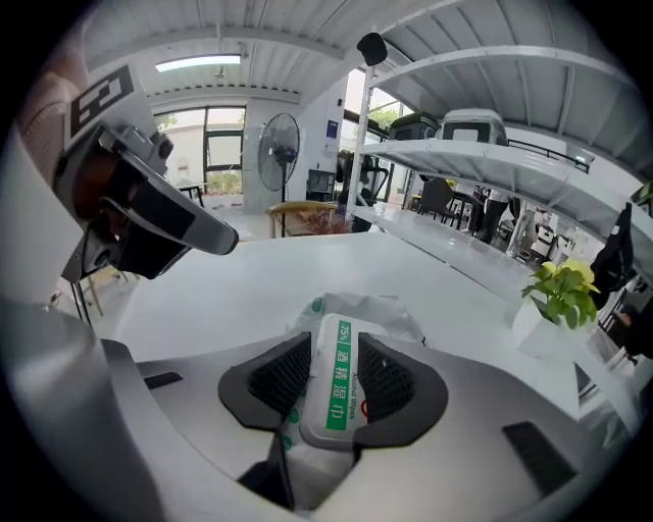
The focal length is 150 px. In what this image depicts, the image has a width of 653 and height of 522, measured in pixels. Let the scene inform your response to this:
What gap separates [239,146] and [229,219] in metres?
1.819

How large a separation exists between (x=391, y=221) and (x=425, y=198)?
1.439 meters

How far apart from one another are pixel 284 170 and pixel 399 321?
5.715 feet

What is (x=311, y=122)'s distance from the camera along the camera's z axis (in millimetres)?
2965

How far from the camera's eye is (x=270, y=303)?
0.597ft

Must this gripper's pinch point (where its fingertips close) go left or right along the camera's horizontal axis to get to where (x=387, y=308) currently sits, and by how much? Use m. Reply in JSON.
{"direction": "right", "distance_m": 0.060}

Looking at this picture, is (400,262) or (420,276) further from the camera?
(400,262)

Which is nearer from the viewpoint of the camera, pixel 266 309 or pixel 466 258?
pixel 266 309

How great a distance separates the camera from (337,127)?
3.269 metres

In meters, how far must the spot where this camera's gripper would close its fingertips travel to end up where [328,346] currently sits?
0.021

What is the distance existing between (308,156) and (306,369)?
417.7 centimetres

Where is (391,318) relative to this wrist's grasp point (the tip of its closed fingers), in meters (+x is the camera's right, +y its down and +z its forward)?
(0.062, 0.003, 0.029)

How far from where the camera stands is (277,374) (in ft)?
0.227

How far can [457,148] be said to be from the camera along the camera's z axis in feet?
1.182

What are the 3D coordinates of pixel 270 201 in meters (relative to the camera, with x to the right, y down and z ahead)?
(-1.391, -1.308, 3.190)

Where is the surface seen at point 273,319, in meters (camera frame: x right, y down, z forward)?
(-0.067, 0.068, 0.162)

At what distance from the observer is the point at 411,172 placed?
107.3cm

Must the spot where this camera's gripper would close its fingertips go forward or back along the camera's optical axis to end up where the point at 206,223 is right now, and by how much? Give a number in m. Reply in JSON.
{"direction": "back", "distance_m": 0.018}

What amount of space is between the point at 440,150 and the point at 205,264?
0.752m

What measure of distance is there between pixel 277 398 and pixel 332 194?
435.9cm

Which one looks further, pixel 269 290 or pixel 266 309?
pixel 269 290

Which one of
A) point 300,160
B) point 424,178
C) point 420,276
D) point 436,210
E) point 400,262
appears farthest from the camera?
point 300,160

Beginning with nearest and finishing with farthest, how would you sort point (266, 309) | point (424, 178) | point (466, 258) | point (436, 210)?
point (266, 309) → point (466, 258) → point (424, 178) → point (436, 210)

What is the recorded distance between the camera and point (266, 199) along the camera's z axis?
10.277ft

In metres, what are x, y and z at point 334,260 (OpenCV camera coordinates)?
(0.002, 0.002, 0.301)

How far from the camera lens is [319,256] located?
30.8 cm

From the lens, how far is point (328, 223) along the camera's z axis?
2.373 ft
